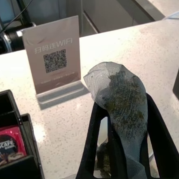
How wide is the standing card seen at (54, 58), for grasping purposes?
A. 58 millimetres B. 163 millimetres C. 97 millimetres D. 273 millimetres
C.

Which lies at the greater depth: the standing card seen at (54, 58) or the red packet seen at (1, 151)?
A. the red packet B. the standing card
B.

